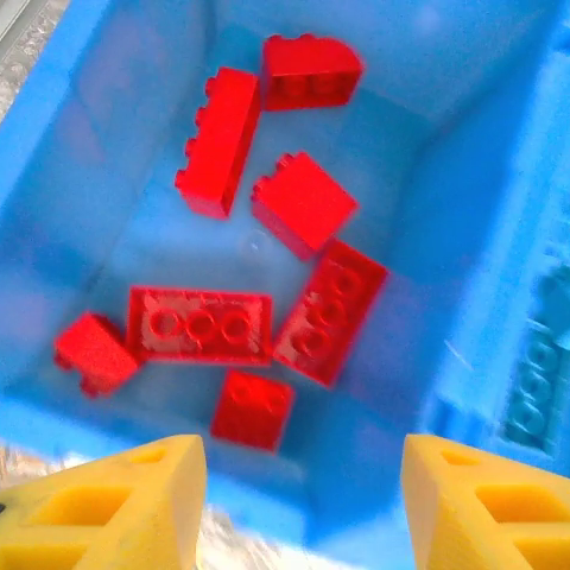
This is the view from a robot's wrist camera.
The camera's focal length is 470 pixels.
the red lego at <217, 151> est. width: 1.0 inches.
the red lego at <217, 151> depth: 8.5 inches.
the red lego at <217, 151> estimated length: 2.8 inches.
